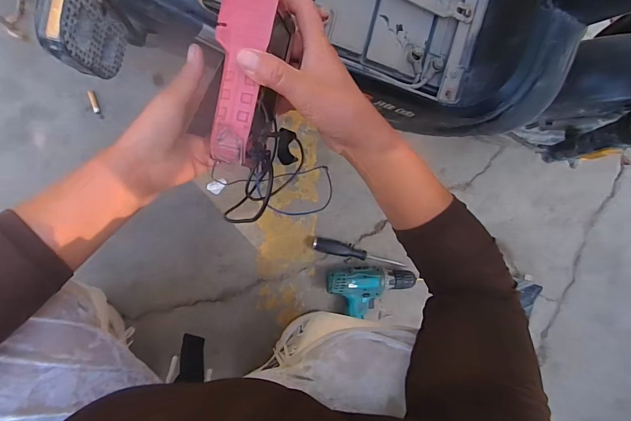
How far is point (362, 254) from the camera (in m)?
0.732
